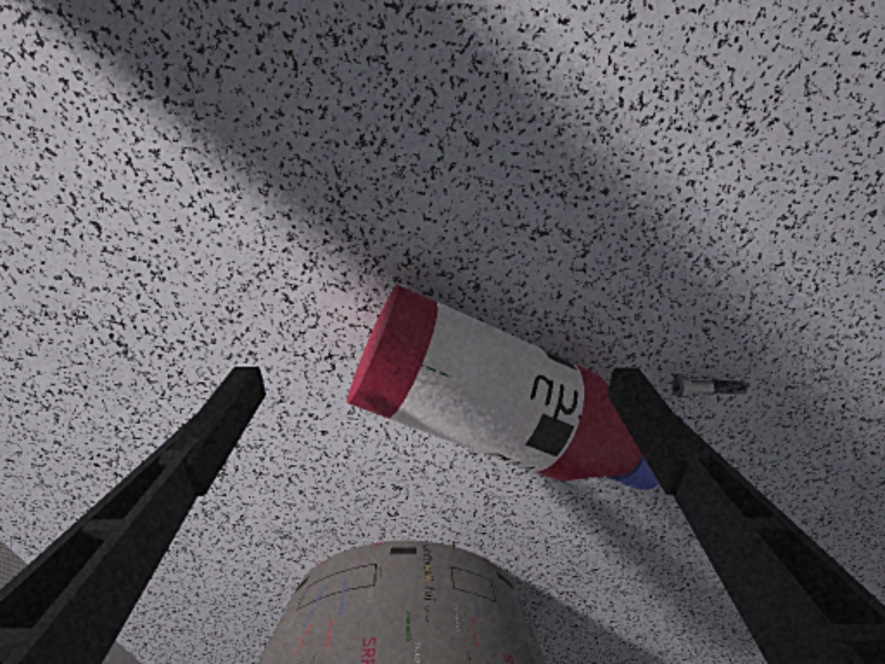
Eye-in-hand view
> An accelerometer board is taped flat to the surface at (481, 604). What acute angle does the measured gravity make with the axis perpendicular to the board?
78 deg
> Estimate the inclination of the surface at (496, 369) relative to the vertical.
40 deg
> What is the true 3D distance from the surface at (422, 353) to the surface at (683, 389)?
4.8 inches
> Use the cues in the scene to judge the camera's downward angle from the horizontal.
62 deg
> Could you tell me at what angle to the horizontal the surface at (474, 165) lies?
0 deg
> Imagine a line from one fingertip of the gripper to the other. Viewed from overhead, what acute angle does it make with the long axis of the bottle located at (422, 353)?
26 deg
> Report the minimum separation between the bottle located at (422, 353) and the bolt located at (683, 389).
0.6 inches
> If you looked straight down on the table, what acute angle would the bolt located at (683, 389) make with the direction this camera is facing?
86 deg
